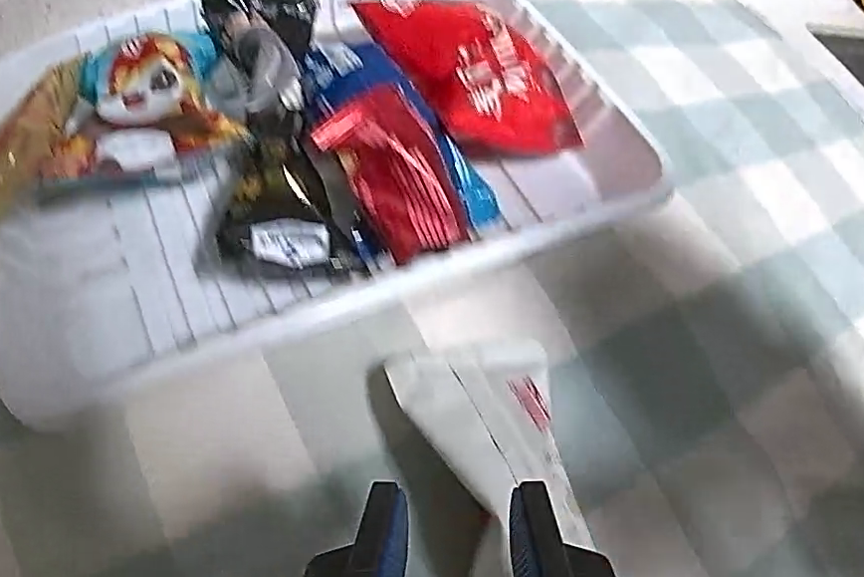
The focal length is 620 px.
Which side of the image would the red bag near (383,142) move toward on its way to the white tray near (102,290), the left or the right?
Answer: Left.
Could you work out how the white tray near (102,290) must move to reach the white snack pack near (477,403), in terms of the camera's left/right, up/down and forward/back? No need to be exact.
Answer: 0.14 m right, 0.04 m down and 0.01 m back.
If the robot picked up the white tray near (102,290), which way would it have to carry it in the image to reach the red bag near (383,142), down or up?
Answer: Up.
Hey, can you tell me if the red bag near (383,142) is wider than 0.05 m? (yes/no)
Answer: No.
